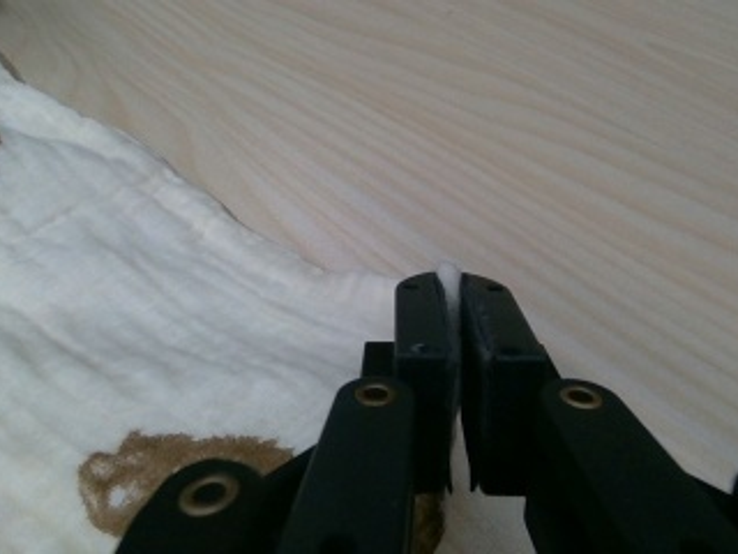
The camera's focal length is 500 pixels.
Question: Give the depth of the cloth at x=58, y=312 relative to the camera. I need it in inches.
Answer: About 5.6 inches.

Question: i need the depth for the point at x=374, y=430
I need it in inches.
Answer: About 2.5 inches.

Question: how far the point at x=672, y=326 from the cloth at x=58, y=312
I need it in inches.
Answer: About 6.9 inches.

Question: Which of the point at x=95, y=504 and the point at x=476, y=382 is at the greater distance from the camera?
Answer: The point at x=95, y=504.

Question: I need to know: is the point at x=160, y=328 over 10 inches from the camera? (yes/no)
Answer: No.

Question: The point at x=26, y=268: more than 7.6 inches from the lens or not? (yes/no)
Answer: No.

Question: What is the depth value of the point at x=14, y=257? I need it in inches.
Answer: About 6.1 inches.

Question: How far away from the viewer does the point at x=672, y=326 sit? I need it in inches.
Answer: About 5.7 inches.

